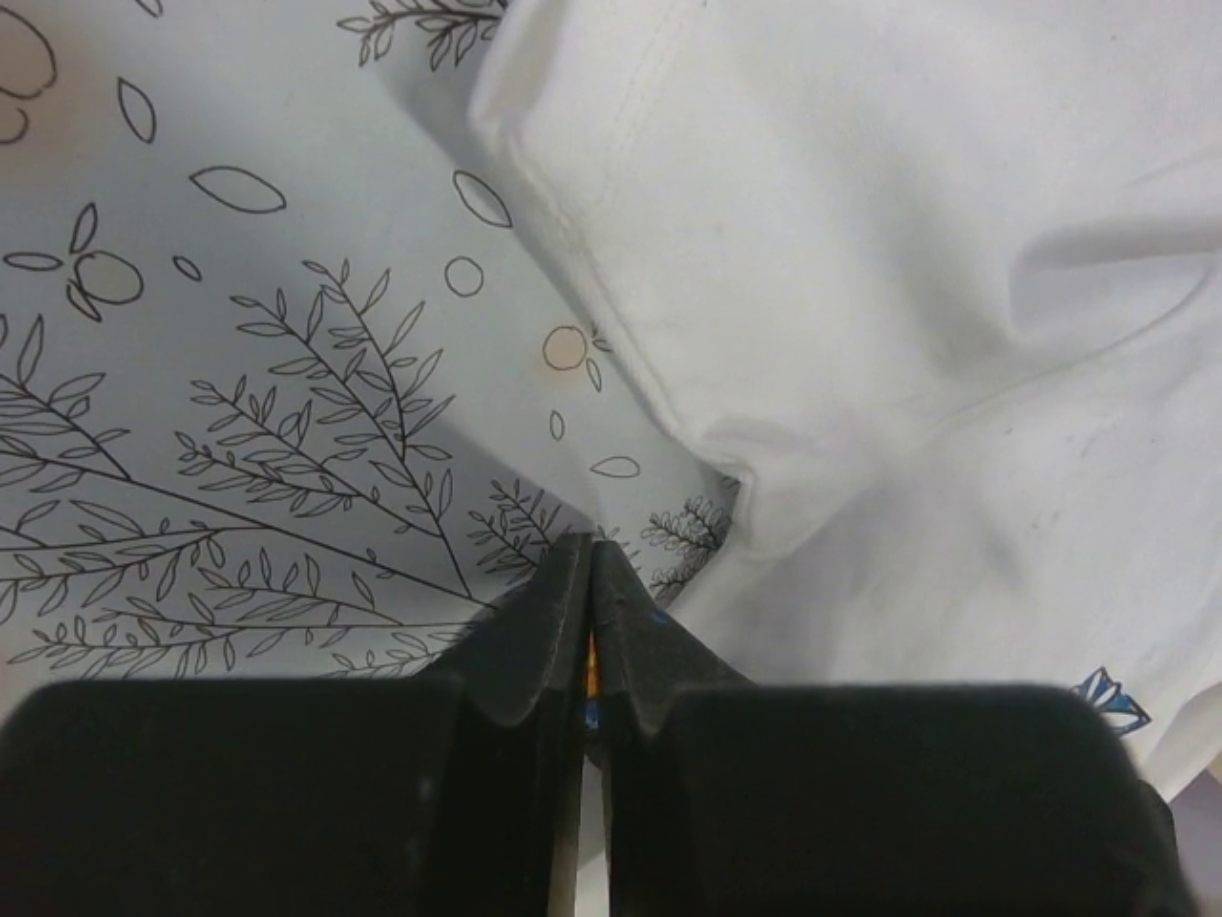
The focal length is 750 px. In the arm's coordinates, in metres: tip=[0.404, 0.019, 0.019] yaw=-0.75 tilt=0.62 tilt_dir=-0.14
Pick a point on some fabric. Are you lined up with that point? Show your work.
Fabric: at (888, 247)
Spot straight below the gripper: (582, 549)
Error right in the picture ≈ 0.065 m
Error up in the picture ≈ 0.054 m
Picture right, in the arm's axes = (cos(yaw), sin(yaw)) = (cos(-0.75), sin(-0.75)) = (0.732, -0.682)
Picture up, in the arm's axes = (-sin(yaw), cos(yaw)) = (0.682, 0.732)
Move = error right * picture right + error up * picture up = 0.065 * (0.732, -0.682) + 0.054 * (0.682, 0.732) = (0.084, -0.005) m
Goal = tip + move = (0.404, 0.019) + (0.084, -0.005) = (0.488, 0.014) m
Length of the move = sqrt(0.084^2 + (-0.005)^2) = 0.084 m
Lined up (within 0.02 m)? 0.084 >= 0.02, so no
